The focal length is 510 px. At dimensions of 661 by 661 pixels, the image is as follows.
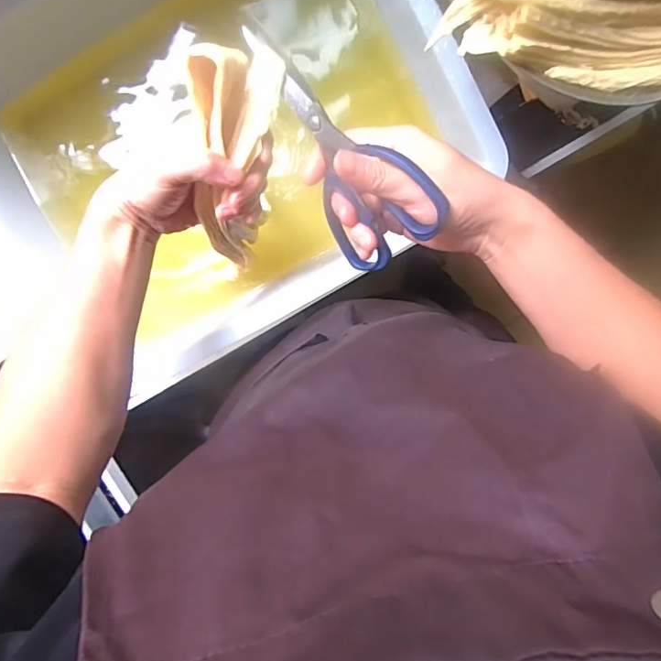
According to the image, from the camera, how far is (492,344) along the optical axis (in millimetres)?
356

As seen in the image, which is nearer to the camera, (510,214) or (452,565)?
(452,565)

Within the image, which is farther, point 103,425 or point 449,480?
point 103,425

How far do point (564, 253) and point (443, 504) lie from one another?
0.204 metres

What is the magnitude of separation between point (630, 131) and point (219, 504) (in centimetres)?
134.6

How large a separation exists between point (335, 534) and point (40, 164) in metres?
0.666

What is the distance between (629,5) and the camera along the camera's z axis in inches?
14.31

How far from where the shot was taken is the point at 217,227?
1.400 feet

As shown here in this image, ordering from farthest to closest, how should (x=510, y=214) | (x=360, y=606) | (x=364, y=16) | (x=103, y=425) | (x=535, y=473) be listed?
(x=364, y=16), (x=103, y=425), (x=510, y=214), (x=535, y=473), (x=360, y=606)

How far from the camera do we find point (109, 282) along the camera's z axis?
1.300ft

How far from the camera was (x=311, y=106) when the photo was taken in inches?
13.36

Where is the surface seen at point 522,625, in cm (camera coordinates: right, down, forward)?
(6.4, 9.7, 17.5)

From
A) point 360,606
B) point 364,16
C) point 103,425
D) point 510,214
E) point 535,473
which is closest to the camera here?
point 360,606

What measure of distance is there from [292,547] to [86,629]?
0.262 feet

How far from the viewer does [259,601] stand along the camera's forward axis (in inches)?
8.16

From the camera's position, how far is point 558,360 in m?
0.323

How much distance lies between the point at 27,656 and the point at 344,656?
0.114 m

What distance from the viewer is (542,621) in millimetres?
175

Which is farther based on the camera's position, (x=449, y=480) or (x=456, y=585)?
(x=449, y=480)

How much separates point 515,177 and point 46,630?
24.71 inches

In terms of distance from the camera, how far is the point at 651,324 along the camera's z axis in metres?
0.343

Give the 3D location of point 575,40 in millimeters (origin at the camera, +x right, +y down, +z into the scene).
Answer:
(193, -228, 380)

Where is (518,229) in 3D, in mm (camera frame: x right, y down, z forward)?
(130, -70, 345)
